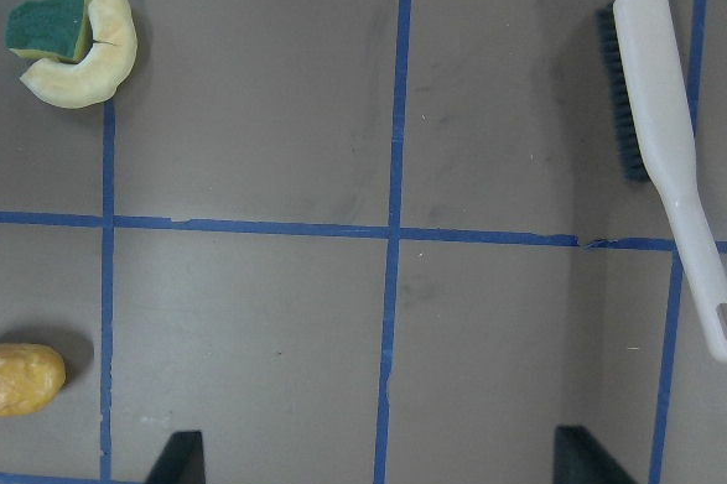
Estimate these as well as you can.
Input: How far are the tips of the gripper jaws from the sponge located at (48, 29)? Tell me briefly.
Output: Measured from the fingertips, the sponge located at (48, 29) is 43.5 cm away.
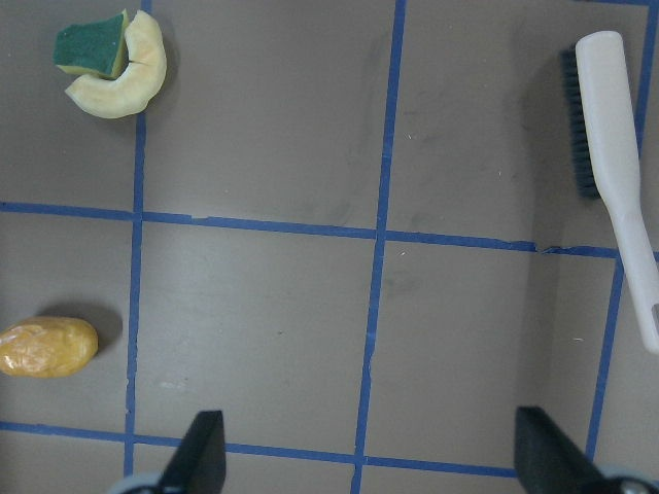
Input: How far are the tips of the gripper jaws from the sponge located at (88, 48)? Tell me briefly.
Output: Measured from the fingertips, the sponge located at (88, 48) is 43.6 cm away.
